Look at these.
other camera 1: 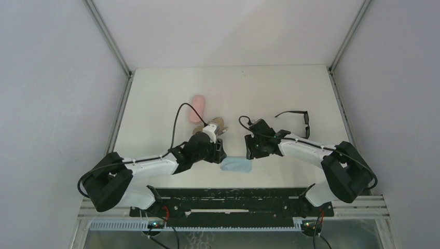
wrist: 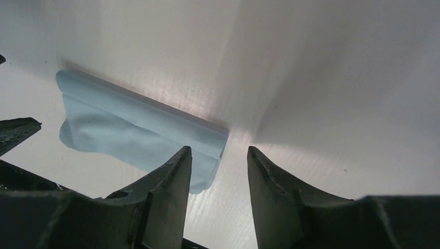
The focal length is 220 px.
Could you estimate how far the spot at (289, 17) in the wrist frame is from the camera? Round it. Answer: It's roughly 12 centimeters from the lens.
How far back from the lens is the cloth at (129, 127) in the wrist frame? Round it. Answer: 18 centimeters, roughly.
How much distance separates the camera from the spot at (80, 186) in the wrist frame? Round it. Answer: That's 23 centimeters.
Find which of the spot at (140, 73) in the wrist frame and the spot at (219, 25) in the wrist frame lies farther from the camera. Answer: the spot at (140, 73) in the wrist frame
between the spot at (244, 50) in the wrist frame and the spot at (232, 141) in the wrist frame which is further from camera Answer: Farther: the spot at (232, 141) in the wrist frame
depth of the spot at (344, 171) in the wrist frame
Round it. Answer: Maybe 15 centimeters.
